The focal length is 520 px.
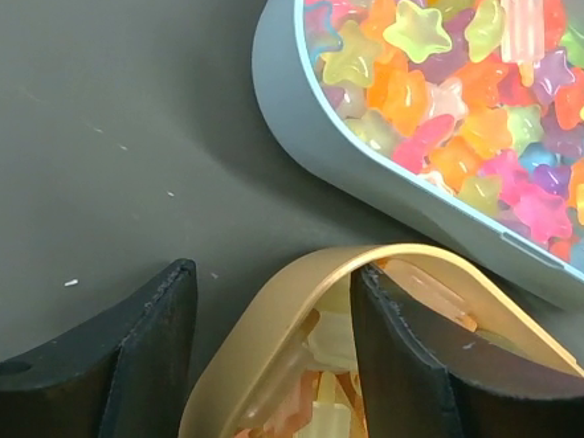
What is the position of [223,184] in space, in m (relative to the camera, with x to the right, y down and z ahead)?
(-0.021, -0.011, 0.157)

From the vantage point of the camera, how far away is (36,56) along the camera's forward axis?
0.450 ft

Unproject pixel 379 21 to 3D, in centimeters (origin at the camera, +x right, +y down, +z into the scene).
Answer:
(2.7, -6.1, 16.0)

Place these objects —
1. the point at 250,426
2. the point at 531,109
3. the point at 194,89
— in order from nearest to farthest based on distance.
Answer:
the point at 250,426
the point at 194,89
the point at 531,109

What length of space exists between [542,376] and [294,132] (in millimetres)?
93

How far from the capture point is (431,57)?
16.7 centimetres

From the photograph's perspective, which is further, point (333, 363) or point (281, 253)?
point (281, 253)

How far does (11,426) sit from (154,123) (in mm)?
112

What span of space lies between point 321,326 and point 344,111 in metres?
0.065

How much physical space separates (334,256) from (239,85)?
6.1 cm

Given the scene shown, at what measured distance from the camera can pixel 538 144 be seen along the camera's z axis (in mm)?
194

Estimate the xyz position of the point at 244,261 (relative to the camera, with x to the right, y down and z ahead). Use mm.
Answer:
(-15, 13, 159)

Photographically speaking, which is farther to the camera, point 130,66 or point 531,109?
point 531,109

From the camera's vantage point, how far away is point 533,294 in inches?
8.16

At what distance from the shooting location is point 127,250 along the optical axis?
0.476 ft

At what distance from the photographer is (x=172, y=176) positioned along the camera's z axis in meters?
0.151

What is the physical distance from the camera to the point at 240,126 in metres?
0.160

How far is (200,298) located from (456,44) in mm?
116

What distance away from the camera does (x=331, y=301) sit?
144 millimetres

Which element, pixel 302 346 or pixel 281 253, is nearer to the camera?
pixel 302 346

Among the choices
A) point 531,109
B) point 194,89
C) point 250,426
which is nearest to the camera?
point 250,426

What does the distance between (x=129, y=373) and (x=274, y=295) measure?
6.4 cm

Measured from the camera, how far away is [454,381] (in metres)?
0.066
